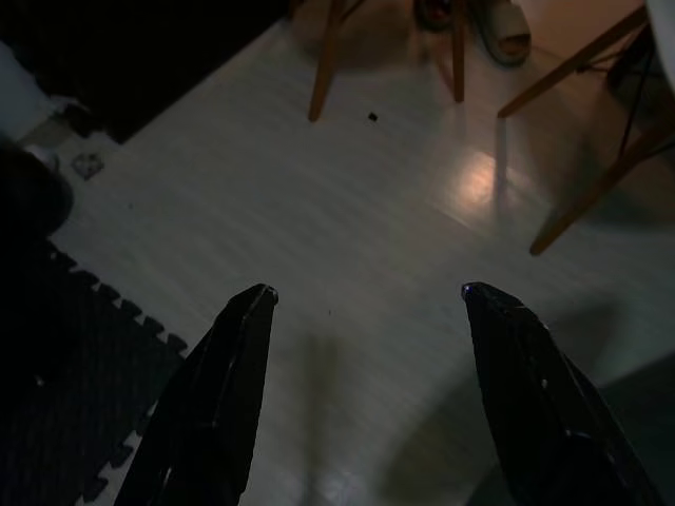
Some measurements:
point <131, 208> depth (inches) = 35
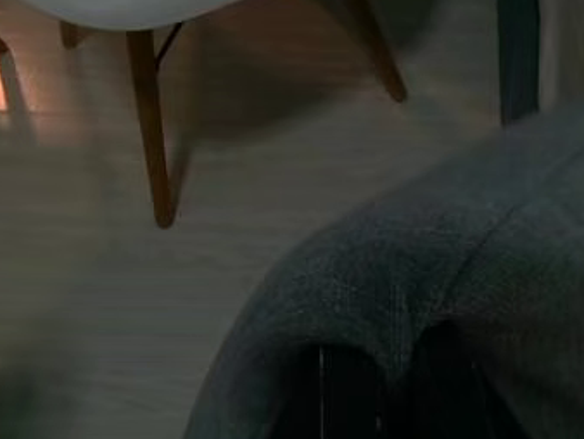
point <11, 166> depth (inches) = 38
